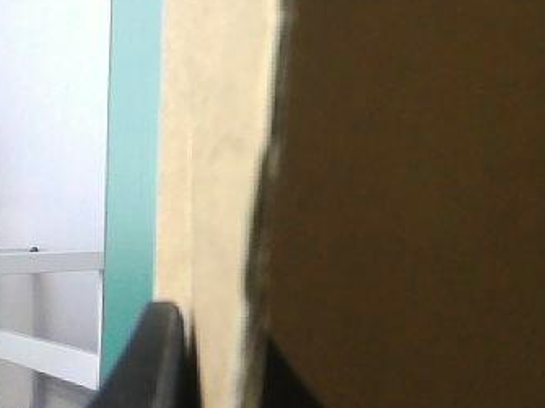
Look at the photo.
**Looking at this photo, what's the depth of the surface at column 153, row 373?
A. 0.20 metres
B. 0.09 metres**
B.

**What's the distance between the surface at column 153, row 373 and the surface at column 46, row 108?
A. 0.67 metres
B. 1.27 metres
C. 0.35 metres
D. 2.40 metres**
D.

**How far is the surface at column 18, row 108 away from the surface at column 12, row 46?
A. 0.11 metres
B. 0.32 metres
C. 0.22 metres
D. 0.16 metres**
C.

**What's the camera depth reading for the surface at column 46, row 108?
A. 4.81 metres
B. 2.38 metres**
B.

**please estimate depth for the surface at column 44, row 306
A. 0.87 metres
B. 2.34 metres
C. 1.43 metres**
B.

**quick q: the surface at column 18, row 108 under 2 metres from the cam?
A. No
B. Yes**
A.

